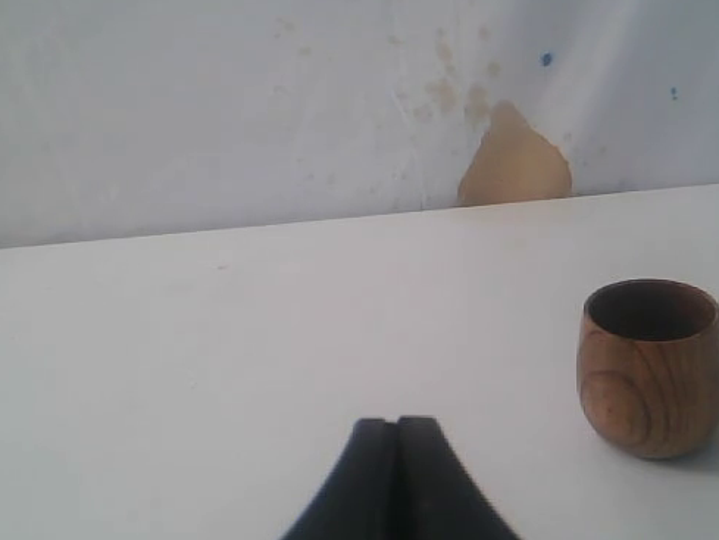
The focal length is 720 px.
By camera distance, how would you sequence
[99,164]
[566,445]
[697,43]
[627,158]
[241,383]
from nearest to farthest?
[566,445] → [241,383] → [697,43] → [627,158] → [99,164]

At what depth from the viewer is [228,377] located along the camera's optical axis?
0.506 m

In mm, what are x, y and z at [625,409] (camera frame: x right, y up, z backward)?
(134, -70, -363)

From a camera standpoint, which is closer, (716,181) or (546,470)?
(546,470)

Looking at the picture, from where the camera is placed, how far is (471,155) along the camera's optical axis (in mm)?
681

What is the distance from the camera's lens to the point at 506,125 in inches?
25.87

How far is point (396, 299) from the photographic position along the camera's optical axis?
22.39 inches

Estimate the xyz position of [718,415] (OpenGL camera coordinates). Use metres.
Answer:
(0.180, -0.073, -0.362)

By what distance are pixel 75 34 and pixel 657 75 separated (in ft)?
1.678

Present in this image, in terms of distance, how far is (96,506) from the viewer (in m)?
0.415

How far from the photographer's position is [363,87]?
656 millimetres

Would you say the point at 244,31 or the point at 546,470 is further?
the point at 244,31

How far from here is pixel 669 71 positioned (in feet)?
2.005

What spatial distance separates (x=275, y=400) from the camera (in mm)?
473

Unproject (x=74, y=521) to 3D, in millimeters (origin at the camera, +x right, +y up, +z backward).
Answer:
(-156, -138, -408)

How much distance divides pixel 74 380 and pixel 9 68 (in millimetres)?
329

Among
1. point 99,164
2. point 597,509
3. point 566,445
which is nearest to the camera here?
point 597,509

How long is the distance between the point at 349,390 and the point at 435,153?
297 mm

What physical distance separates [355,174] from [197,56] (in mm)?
179

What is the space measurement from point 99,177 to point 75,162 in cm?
2.6

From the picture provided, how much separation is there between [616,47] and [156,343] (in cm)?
44.6

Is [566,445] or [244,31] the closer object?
[566,445]

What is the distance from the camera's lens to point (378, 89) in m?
0.655
